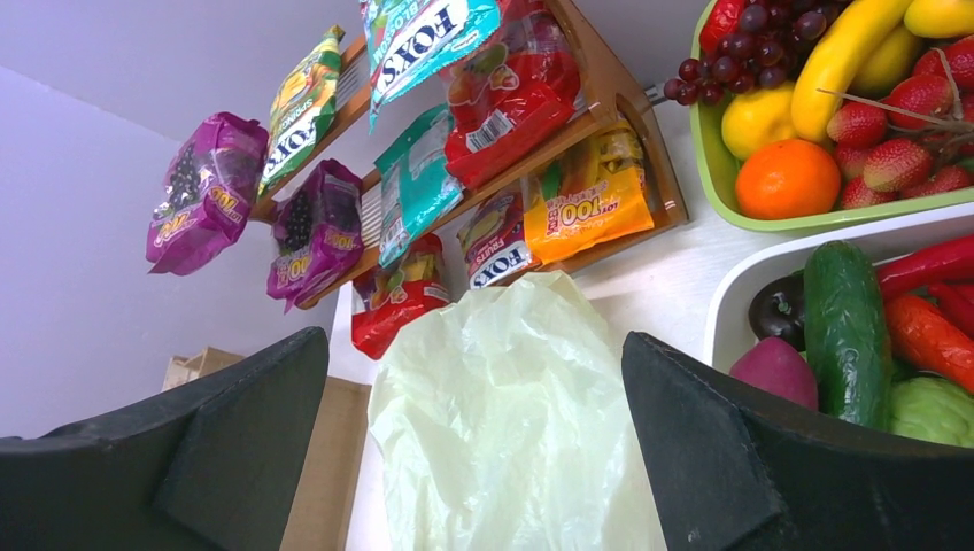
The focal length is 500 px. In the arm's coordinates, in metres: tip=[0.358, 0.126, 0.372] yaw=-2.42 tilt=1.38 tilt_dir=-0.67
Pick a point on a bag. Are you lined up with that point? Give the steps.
Bag: at (517, 437)
Going straight down, the gripper lands at: (768, 436)
Offset right in the picture ≈ -0.226 m
Offset up in the picture ≈ 0.018 m
Picture right, in the arm's axes = (cos(yaw), sin(yaw)) = (cos(-2.42), sin(-2.42)) = (-0.751, -0.661)
Picture up, in the arm's axes = (-sin(yaw), cos(yaw)) = (0.661, -0.751)
Move = offset right × picture right + offset up × picture up = -0.226 × (-0.751, -0.661) + 0.018 × (0.661, -0.751) = (0.182, 0.136) m
New position = tip + move = (0.358, 0.126) + (0.182, 0.136) = (0.540, 0.262) m
Length of the move = √(0.182² + 0.136²) = 0.227 m
Lined up (within 0.02 m)? 0.227 ≥ 0.02, so no
